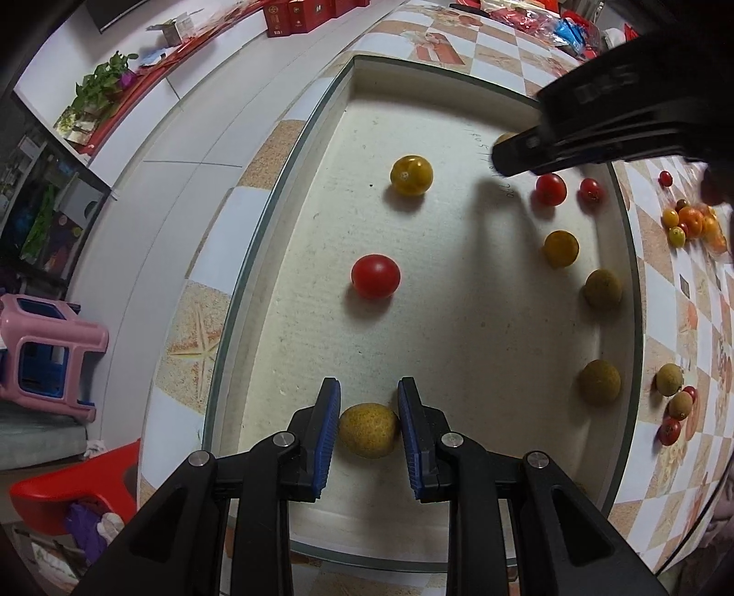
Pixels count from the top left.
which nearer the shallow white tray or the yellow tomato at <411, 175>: The yellow tomato
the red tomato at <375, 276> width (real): 22 millimeters
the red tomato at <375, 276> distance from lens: 120 millimeters
